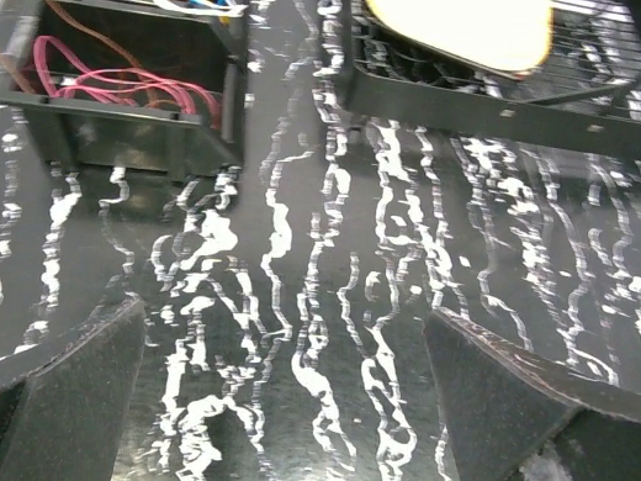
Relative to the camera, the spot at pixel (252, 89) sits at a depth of 48.1 cm.
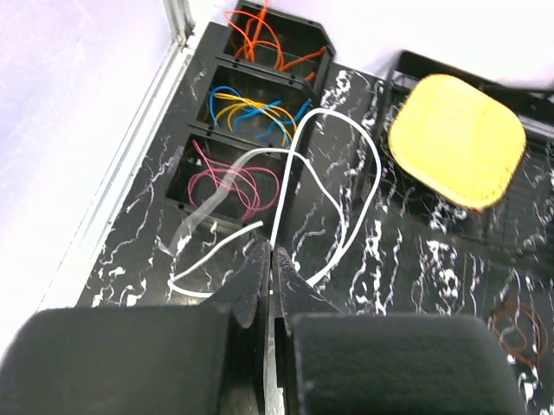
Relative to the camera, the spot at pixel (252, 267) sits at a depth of 11.0 cm.
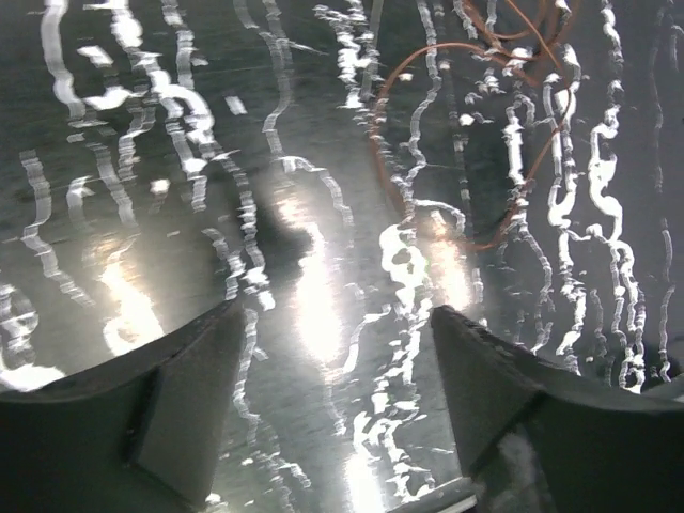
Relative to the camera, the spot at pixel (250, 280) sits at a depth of 24.4 cm.
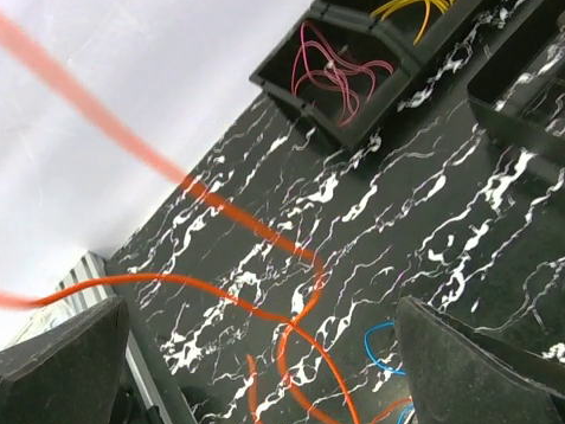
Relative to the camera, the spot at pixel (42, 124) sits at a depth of 64.3 cm.
